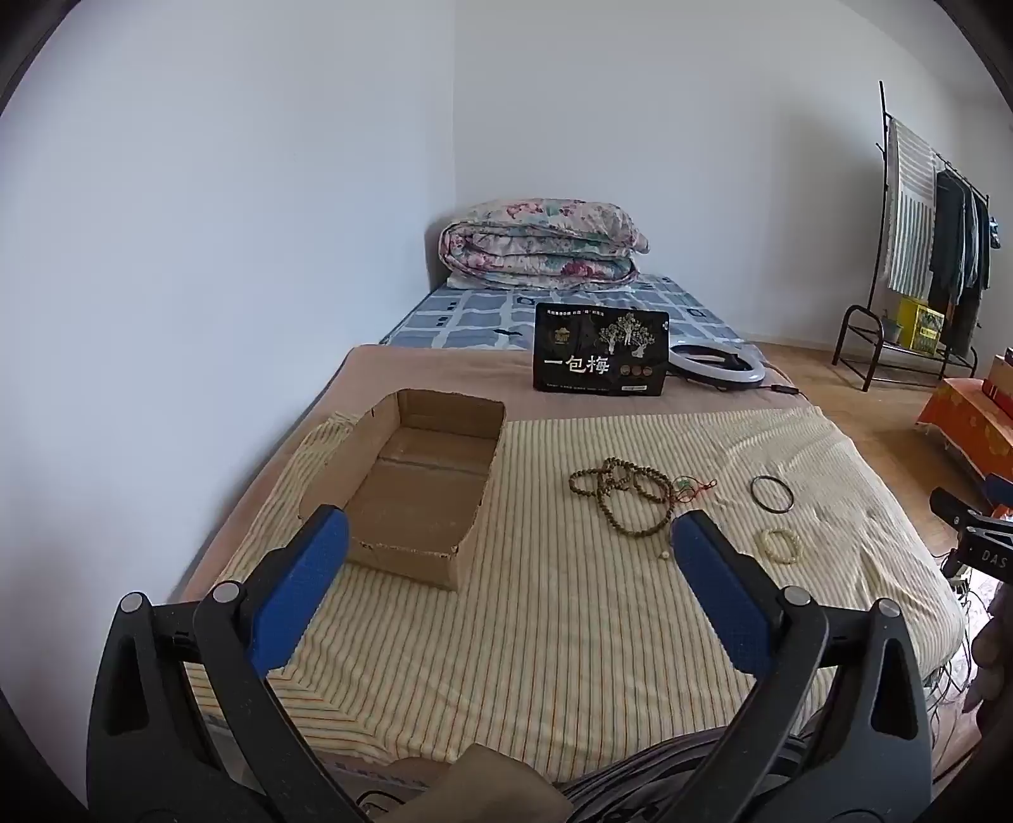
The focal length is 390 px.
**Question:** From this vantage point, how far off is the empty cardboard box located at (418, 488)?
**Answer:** 450 mm

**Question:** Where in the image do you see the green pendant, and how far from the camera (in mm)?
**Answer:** (694, 489), 444 mm

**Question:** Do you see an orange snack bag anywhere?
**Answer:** No

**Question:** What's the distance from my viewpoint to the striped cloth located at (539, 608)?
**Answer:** 320 mm

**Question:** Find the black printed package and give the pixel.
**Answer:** (602, 349)

